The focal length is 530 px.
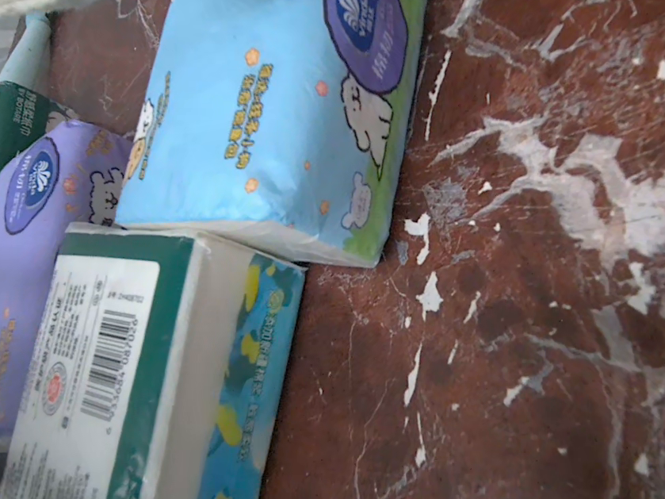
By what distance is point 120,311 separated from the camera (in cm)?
19.4

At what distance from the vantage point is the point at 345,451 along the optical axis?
18.6cm

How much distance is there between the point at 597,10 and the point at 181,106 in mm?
139

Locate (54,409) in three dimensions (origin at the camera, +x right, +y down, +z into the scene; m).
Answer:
(-0.095, 0.052, 0.206)

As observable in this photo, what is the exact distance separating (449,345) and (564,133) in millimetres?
71

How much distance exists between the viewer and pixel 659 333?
124mm

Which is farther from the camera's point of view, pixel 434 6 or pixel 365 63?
pixel 434 6

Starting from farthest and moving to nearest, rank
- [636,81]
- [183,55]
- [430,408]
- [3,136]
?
[3,136]
[183,55]
[430,408]
[636,81]

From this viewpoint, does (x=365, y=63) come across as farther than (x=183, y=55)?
No

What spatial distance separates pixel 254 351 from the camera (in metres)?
0.197

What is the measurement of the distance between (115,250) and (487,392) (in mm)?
140

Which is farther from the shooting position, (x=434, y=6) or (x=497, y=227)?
(x=434, y=6)

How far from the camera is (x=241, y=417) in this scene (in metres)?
0.195

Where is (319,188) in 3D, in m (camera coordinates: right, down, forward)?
(-0.003, -0.017, 0.161)

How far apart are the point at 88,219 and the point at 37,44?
32.8cm

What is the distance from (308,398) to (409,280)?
0.192 ft

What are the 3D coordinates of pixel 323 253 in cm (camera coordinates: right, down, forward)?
(-0.1, 0.1, 18.5)

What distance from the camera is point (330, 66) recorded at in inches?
6.39

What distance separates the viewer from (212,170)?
0.557 feet

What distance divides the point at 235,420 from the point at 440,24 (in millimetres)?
154

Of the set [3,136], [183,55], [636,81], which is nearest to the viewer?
[636,81]

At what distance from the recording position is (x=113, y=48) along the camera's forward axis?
419 mm

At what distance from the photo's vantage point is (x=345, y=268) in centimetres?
20.6
